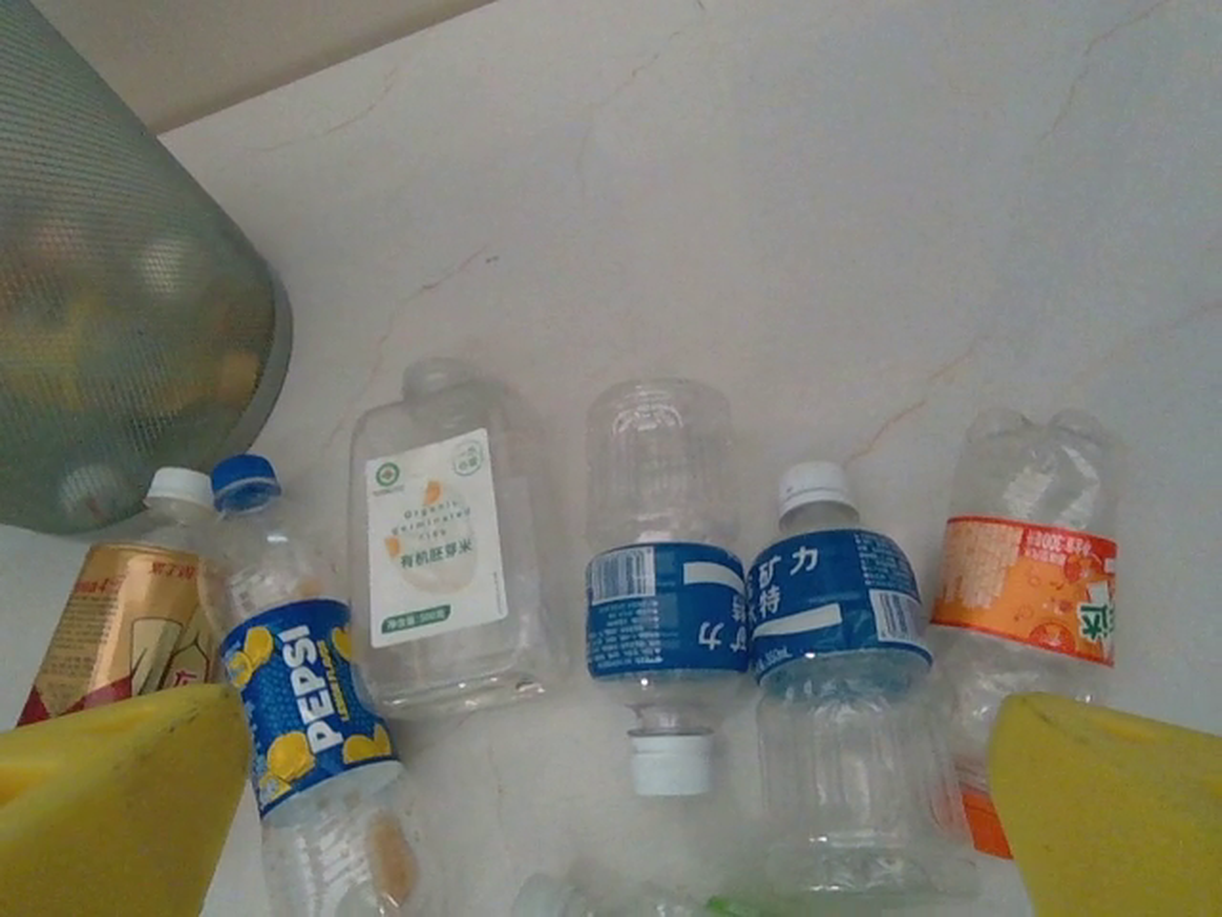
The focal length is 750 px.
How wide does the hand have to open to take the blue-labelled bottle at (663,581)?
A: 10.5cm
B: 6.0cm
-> B
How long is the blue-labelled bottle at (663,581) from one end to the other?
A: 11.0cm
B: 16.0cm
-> B
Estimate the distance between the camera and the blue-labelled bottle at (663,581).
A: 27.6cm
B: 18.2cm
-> A
